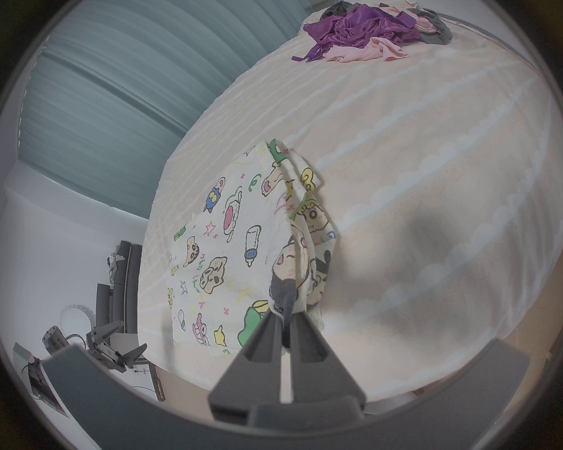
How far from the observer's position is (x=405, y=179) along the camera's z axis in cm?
11.1

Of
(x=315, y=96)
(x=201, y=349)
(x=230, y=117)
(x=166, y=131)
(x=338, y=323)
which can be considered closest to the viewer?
(x=338, y=323)

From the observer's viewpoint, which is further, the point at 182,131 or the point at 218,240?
the point at 182,131

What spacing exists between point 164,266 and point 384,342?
19.95 inches

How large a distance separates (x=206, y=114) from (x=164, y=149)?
851 millimetres

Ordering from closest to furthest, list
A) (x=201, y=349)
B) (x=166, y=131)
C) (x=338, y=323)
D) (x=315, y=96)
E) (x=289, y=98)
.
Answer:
(x=338, y=323) < (x=201, y=349) < (x=315, y=96) < (x=289, y=98) < (x=166, y=131)

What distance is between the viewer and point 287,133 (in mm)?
221

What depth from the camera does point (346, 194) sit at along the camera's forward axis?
141mm

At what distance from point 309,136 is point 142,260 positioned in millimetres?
920

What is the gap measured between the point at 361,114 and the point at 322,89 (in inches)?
4.90

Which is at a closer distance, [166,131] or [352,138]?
[352,138]

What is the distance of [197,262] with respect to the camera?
186mm

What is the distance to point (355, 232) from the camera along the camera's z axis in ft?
0.413

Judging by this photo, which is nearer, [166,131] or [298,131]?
[298,131]

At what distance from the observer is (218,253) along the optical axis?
16.9 cm

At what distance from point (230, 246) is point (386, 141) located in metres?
0.207

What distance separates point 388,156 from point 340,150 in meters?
0.055

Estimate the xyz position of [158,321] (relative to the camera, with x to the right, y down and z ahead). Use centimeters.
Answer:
(-35.0, 27.3, 31.4)

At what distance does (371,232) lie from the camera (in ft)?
0.387

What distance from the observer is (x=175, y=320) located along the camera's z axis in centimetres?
18.3

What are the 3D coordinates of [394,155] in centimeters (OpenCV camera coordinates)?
(11.4, -7.1, 12.2)

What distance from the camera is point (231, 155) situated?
310 millimetres

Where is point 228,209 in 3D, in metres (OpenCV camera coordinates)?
(-0.066, -0.020, 0.184)
